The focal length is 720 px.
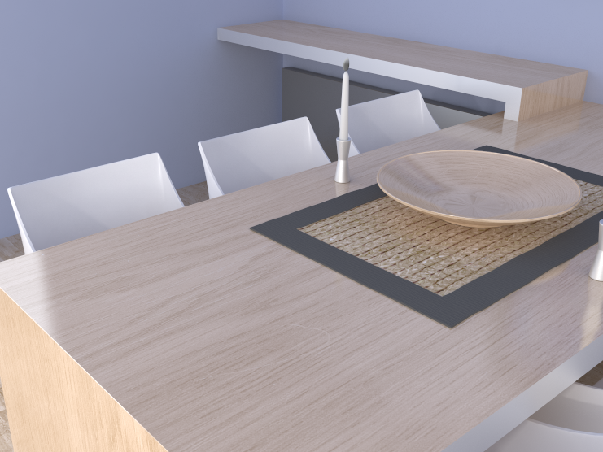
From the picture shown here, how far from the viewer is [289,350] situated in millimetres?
1271

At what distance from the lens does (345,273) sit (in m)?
1.53

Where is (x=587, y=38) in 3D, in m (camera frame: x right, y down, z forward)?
(1.10, -0.73, 2.82)

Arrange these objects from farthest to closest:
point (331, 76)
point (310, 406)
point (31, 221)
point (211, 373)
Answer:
point (331, 76)
point (31, 221)
point (211, 373)
point (310, 406)

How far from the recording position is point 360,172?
6.92 ft

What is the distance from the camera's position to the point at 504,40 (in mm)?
3080

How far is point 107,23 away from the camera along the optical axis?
3365mm

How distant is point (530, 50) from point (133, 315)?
2.26 m

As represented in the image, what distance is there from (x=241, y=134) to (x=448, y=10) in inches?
57.0

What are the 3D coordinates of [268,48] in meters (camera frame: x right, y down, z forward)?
(-0.16, -0.88, 3.53)

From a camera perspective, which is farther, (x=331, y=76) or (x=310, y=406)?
(x=331, y=76)

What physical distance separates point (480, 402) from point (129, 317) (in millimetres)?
652

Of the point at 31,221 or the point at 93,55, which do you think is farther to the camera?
the point at 93,55

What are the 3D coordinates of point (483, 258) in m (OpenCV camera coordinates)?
(0.40, 0.07, 1.61)

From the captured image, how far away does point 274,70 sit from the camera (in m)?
4.15

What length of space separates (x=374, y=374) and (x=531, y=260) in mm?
568

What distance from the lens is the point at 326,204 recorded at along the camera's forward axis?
1.88 m

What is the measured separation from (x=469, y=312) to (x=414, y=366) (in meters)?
0.22

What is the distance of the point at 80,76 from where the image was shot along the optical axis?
3.35 m

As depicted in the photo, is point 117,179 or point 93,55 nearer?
point 117,179

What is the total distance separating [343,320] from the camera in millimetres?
1365

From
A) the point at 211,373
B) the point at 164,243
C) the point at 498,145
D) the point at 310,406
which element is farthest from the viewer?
the point at 498,145

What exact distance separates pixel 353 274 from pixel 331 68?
8.38 feet
